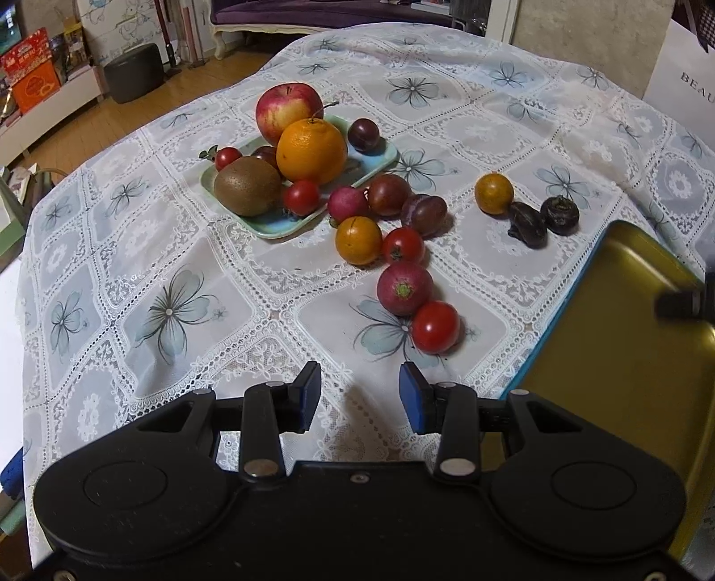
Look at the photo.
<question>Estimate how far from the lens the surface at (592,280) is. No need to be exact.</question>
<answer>Estimated at 0.24 metres.</answer>
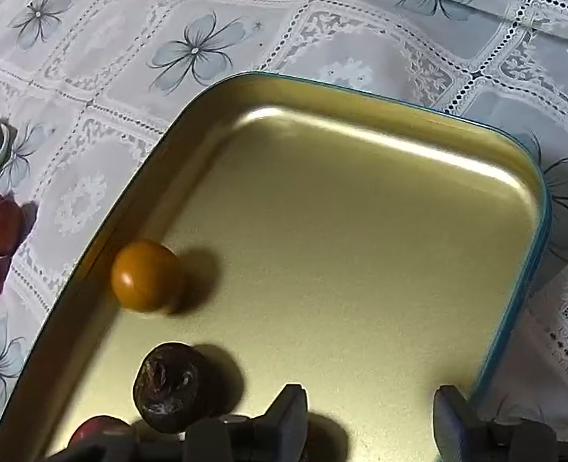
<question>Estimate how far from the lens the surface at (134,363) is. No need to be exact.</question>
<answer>Estimated at 0.27 metres.</answer>
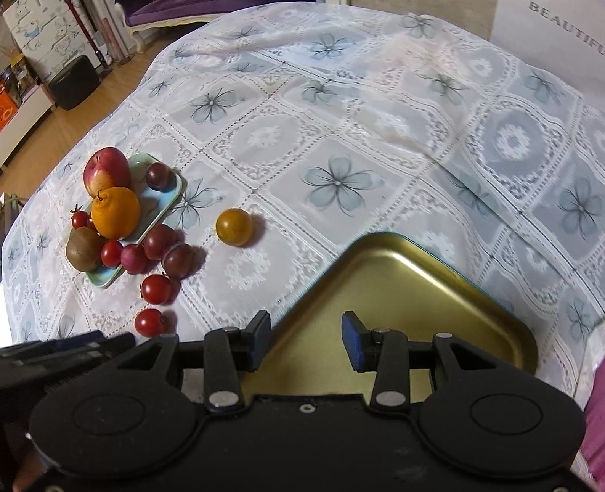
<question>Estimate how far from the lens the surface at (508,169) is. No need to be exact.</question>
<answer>Estimated at 0.27 metres.</answer>
